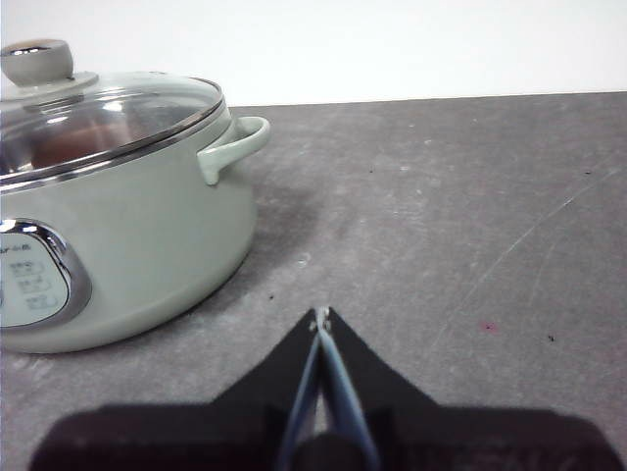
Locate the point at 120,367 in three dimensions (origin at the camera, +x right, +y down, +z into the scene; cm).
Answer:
(-13.8, 9.1, 30.4)

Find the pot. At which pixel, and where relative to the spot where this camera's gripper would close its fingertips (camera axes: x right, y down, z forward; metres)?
(148,236), offset (-0.109, -0.024, 0.146)

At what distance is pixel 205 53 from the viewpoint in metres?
0.809

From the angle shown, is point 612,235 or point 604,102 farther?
point 604,102

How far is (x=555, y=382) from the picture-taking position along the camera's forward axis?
254 millimetres

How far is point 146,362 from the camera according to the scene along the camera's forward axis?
1.002ft

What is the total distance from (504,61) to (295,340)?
0.707 meters

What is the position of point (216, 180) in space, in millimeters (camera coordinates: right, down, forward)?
(-73, -37, 305)

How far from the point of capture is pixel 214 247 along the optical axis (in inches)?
12.63

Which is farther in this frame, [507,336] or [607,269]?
[607,269]

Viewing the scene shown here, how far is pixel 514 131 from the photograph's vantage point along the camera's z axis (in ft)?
1.874

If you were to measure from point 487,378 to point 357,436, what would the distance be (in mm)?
209

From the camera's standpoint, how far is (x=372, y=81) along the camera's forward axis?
2.485 ft

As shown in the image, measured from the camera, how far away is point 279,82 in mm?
804

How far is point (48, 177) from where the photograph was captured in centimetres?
24.3

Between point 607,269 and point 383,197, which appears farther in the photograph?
point 383,197

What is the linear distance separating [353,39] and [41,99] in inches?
21.35

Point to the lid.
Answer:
(118, 123)

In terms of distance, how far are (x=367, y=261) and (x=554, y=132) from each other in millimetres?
341

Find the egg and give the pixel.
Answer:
[65,146]
